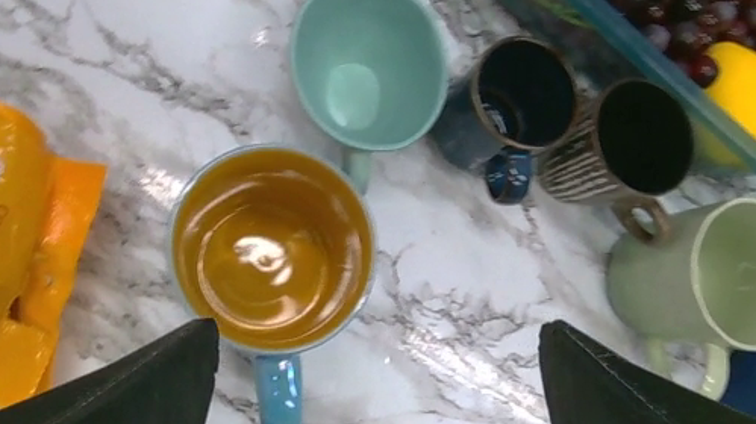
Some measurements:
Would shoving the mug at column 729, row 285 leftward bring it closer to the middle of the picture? yes
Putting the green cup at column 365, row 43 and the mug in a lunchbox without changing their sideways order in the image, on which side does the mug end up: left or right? right
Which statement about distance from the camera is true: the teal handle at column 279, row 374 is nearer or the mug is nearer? the teal handle is nearer
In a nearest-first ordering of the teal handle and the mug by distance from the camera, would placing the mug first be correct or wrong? wrong
